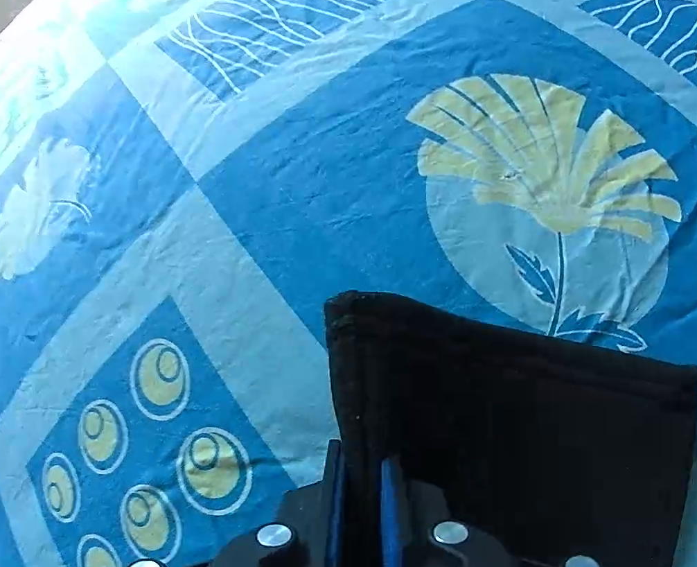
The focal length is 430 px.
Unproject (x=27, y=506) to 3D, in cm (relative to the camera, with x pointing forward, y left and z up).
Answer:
(16.6, 18.8, -11.8)

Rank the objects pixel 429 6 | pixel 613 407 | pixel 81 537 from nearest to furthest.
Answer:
pixel 613 407, pixel 81 537, pixel 429 6

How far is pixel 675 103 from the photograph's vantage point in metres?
0.17

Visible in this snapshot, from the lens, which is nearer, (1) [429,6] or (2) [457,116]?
(2) [457,116]

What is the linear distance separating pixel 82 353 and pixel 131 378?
0.04 meters

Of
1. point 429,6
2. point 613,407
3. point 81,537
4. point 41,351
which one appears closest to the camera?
point 613,407

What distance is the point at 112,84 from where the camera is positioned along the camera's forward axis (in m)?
0.28

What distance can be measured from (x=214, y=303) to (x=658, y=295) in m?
0.19

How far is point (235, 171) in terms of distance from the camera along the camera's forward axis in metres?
0.20

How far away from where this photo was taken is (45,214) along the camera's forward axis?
0.799ft

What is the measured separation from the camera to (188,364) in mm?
171

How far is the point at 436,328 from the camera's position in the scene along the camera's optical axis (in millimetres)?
129

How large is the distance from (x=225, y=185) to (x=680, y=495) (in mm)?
241

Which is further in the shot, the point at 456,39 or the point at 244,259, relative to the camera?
the point at 456,39

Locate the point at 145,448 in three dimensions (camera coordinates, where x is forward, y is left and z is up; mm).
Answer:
(162, 91, -69)

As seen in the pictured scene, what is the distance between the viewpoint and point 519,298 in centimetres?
15.1

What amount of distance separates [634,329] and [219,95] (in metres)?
0.25

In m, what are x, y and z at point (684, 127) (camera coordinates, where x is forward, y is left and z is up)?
(0.163, -0.176, 0.093)

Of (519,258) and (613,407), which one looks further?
(519,258)

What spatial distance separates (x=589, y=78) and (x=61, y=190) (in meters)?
0.34

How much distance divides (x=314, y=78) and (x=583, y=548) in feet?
0.83

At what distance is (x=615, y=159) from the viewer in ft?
0.54

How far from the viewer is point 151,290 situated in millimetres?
191
